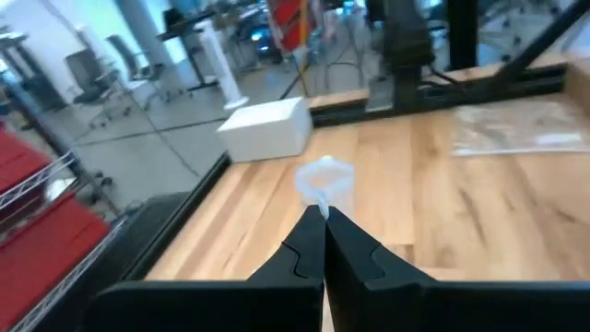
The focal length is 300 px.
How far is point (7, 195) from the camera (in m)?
0.884
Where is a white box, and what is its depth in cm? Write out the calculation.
Position in the image: (265, 129)
Edges: (220, 140), (311, 123)
Size in pixels = sqrt((311 - 220)^2 + (140 - 123)^2) = 93 px
Physical size: about 18.9 cm
Depth = focal length * physical size / size in pixels = 300 * 18.9 / 93 = 61.0 cm
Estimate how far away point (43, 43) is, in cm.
408.6
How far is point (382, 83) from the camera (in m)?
0.669
